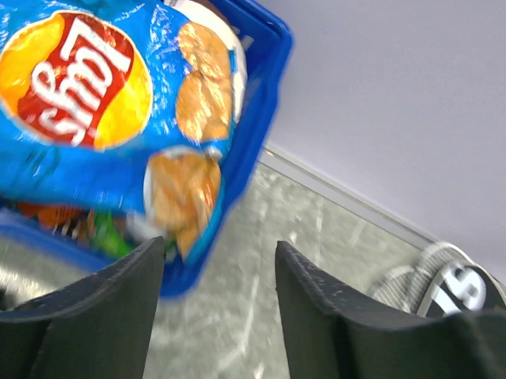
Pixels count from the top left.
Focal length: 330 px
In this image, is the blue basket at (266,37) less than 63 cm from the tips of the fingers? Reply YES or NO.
YES
